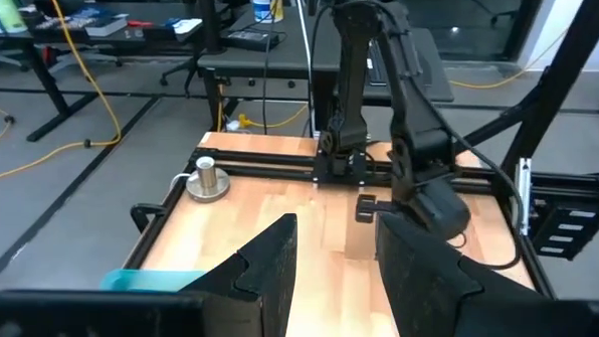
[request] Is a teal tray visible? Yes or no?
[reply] Yes.
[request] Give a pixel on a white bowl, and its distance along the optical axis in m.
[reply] Not visible.
